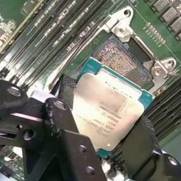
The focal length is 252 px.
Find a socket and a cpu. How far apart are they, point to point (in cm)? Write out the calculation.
Socket: at (124, 58), depth ~ 20.6 cm
Cpu: at (109, 108), depth ~ 14.9 cm
Offset in the image plane ~ 4.8 cm
Depth offset = 20.6 - 14.9 = 5.7 cm
Distance = sqrt(offset in the image plane**2 + depth offset**2) = sqrt(4.8**2 + 5.7**2) = 7.5 cm
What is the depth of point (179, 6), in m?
0.191
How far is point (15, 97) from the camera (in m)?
0.104
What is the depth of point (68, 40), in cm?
19.9
